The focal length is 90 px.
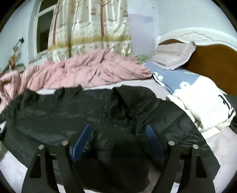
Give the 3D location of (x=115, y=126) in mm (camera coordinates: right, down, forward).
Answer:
(-8, 68, 229)

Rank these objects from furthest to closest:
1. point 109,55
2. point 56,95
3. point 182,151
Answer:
point 109,55, point 56,95, point 182,151

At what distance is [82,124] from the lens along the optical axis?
0.235 m

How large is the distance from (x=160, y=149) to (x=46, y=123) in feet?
1.033

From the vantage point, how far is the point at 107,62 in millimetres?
621

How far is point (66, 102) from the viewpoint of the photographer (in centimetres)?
36.0

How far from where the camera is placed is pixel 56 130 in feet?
0.675

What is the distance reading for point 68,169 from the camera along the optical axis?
0.131 feet

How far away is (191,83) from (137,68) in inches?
13.76

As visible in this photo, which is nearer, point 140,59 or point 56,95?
point 56,95

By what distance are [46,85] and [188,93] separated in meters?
0.854

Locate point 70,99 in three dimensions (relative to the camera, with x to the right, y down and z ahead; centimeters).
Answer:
(-21.9, -0.5, 37.9)

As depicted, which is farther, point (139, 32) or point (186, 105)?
point (139, 32)

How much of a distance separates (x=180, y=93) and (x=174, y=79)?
9.93 inches

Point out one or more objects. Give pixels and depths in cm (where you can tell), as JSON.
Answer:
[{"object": "folded white garment", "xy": [204, 104]}, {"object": "jacket", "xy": [59, 111], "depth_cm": 30.2}, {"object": "headboard", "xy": [214, 59]}]

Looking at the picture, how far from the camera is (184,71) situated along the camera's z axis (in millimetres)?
521

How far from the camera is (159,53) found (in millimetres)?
817

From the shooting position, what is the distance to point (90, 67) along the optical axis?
60.5cm
